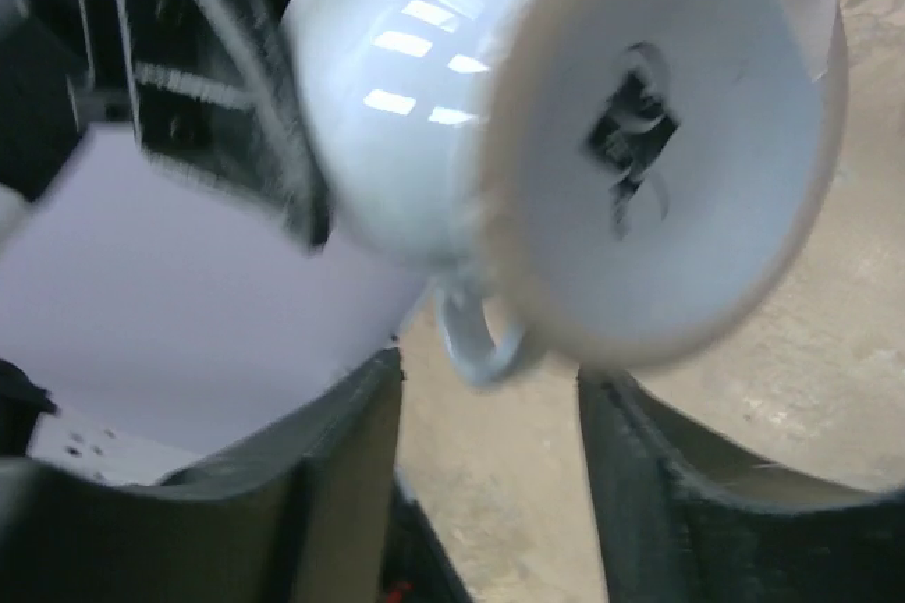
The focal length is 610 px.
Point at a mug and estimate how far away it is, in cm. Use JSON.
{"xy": [571, 98], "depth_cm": 8.9}
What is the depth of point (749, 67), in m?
0.096
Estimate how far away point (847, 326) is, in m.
0.402
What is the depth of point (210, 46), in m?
0.154
